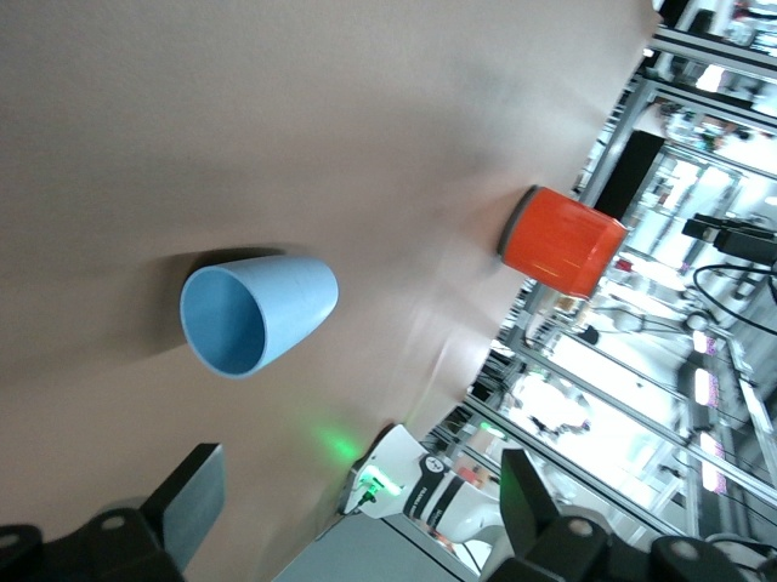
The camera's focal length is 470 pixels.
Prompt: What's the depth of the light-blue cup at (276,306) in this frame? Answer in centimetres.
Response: 31.1

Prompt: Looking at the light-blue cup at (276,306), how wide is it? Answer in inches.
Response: 2.8

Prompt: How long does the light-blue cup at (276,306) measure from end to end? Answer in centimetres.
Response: 11.9

